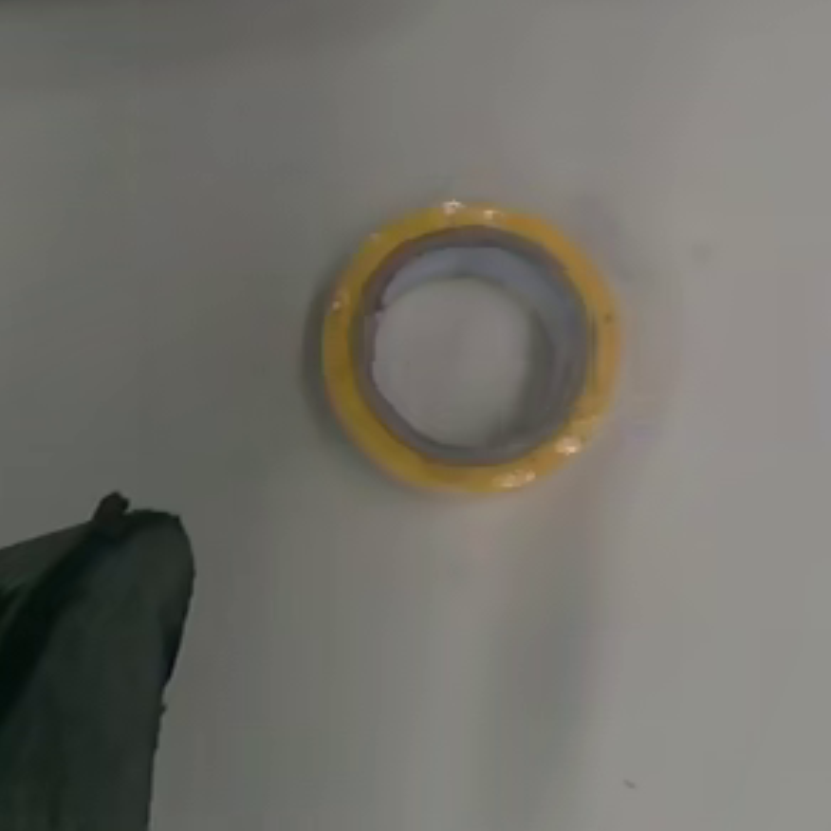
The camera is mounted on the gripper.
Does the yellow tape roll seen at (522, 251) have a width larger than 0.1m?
No
